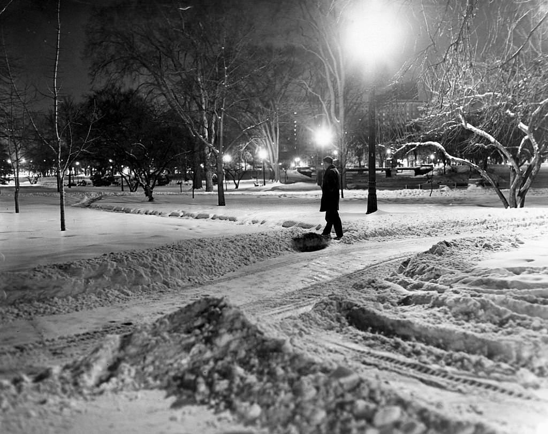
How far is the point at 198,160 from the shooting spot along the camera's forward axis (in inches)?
1475

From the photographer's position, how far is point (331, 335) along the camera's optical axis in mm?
4996

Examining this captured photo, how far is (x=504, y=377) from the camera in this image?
386 cm

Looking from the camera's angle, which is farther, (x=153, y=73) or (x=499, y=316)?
(x=153, y=73)

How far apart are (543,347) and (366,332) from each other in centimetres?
166

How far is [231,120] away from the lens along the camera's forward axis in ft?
137

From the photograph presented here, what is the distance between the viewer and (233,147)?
163 feet

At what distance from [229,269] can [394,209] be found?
1056 centimetres

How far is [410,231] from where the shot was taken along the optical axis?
12617mm

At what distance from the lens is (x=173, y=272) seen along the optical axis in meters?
7.90

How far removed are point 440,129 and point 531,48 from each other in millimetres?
5705

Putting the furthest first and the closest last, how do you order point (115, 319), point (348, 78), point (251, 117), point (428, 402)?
1. point (251, 117)
2. point (348, 78)
3. point (115, 319)
4. point (428, 402)

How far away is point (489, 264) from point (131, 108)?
30.0m

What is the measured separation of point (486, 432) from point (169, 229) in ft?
34.7

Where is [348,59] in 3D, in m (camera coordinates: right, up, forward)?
(4.75, 10.03, 29.81)

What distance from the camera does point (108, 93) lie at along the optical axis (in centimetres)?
3384

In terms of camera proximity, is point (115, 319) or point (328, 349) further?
point (115, 319)

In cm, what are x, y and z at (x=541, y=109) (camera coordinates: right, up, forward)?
(879, 355, 1541)

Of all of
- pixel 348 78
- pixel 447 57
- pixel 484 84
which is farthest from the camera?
pixel 348 78

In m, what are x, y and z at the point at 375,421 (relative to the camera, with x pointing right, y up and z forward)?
(0.66, -1.34, 3.06)

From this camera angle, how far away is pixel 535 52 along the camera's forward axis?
1316 centimetres

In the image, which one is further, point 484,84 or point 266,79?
point 266,79

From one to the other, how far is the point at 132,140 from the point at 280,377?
94.0 feet
